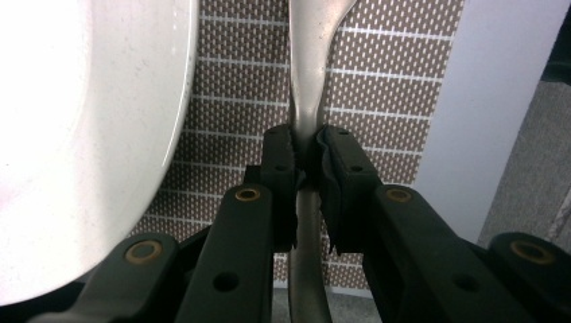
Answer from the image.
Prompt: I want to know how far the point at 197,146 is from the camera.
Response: 0.110m

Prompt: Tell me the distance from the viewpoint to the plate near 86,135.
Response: 0.094m

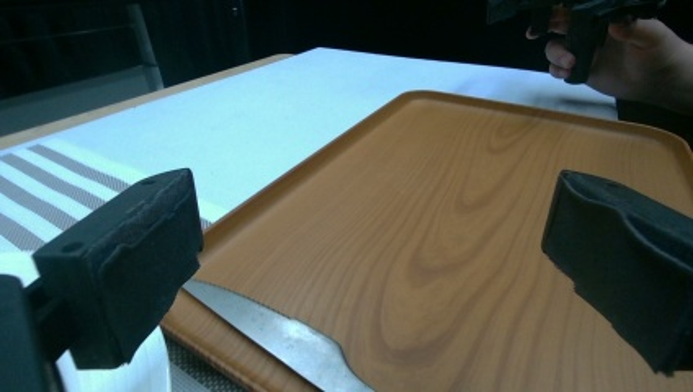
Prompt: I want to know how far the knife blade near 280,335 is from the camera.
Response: 0.160m

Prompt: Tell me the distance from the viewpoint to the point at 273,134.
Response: 0.360m

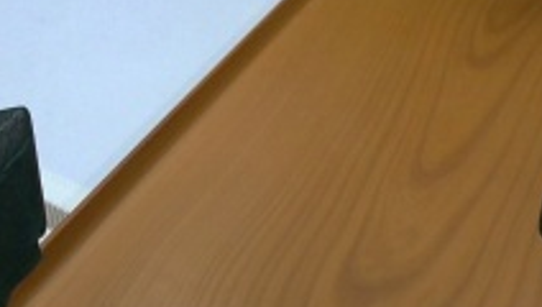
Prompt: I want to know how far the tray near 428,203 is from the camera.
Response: 0.253m

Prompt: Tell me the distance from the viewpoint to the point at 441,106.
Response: 0.300m

